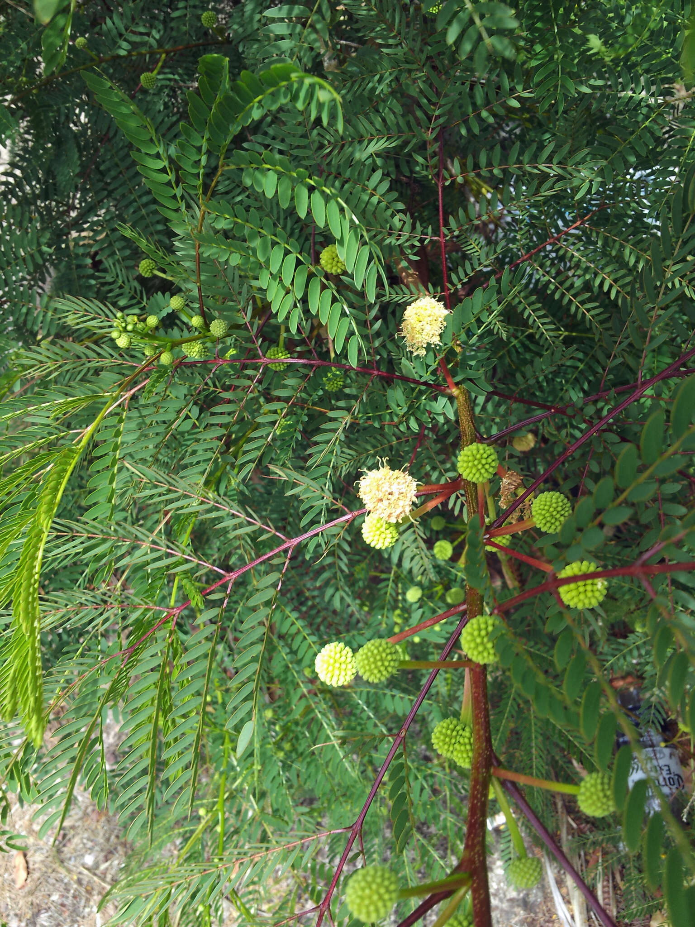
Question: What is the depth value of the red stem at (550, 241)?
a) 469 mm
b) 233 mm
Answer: b

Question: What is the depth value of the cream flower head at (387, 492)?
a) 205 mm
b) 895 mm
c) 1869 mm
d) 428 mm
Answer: a

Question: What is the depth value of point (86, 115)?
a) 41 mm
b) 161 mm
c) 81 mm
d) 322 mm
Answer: d

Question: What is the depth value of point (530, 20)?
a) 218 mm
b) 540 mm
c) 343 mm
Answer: a

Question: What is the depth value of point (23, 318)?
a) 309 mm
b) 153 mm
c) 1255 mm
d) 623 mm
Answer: a

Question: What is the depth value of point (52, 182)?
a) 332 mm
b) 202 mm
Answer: a

